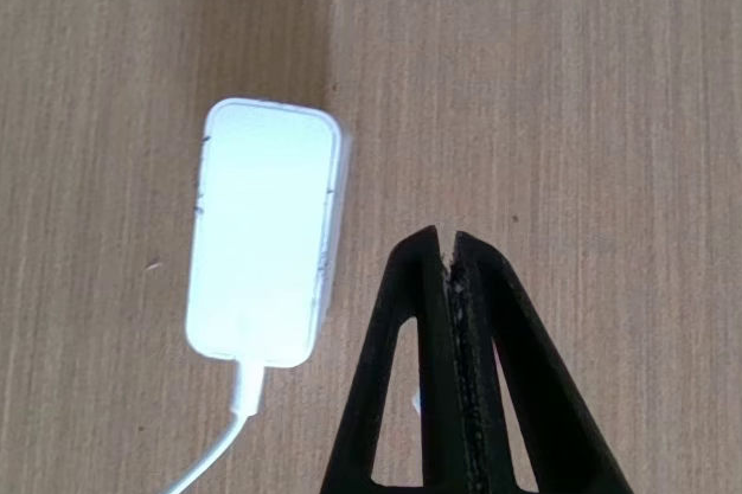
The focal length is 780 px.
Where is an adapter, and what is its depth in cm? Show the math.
Location: (266, 232)
Opposite edges: (246, 357), (277, 104)
Span in pixels = sqrt((277 - 246)^2 + (357 - 104)^2) = 255 px
True span: about 5.3 cm
Depth = focal length * true span / span in pixels = 780 * 5.3 / 255 = 16.2 cm
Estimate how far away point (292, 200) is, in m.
0.16
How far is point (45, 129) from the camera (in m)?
0.21
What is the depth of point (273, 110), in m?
0.16
